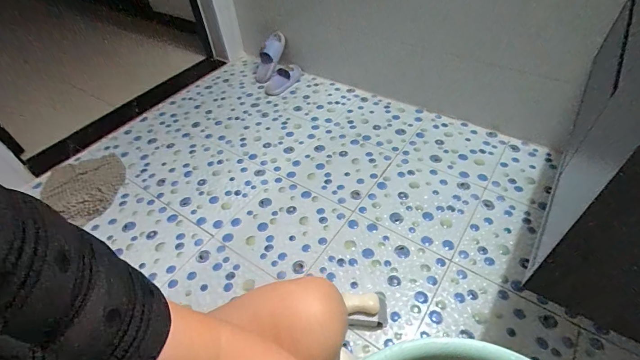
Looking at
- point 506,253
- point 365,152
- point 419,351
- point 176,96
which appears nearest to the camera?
point 419,351

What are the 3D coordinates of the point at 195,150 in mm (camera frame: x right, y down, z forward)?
(-466, -109, 1258)

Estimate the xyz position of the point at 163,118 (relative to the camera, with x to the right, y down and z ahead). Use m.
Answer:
(-0.620, -0.245, 1.331)

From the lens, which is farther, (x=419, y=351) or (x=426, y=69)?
(x=426, y=69)

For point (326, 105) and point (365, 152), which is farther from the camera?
point (326, 105)

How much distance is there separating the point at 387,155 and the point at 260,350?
95.7 cm

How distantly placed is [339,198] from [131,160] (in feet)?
2.522

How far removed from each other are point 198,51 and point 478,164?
48.91 inches

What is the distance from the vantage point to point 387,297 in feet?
2.675

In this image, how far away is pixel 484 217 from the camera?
37.97 inches

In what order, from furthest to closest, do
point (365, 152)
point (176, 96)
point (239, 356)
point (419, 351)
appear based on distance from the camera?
1. point (176, 96)
2. point (365, 152)
3. point (419, 351)
4. point (239, 356)

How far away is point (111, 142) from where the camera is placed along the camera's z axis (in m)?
1.255

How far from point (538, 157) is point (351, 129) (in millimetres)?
643

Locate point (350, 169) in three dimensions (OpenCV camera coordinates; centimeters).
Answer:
(10.4, -3.4, 113.7)

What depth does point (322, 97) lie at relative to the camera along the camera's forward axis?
4.798 feet

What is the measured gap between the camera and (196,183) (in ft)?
3.781

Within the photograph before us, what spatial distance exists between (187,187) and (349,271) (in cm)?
63.1

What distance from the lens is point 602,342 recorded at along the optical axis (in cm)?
72.7

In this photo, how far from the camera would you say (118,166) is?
46.42 inches

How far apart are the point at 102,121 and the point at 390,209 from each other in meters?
1.255

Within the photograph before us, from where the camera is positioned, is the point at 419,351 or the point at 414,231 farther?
the point at 414,231

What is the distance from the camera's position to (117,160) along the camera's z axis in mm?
1194

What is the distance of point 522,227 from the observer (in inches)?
36.87
